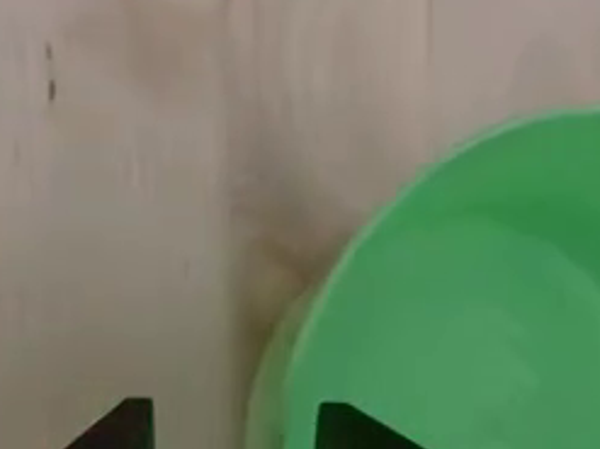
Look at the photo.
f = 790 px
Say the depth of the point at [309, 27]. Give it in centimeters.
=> 17.6 centimetres
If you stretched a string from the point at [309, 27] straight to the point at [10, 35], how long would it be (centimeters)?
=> 6.4 centimetres
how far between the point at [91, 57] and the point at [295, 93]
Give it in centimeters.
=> 4.4 centimetres
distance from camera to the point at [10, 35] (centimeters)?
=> 14.8 centimetres
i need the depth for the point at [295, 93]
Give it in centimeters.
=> 17.2 centimetres
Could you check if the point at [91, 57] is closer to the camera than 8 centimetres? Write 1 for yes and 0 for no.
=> 0
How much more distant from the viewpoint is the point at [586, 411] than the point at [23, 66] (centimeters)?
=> 3.7 centimetres
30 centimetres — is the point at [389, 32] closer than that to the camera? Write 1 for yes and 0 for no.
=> 1
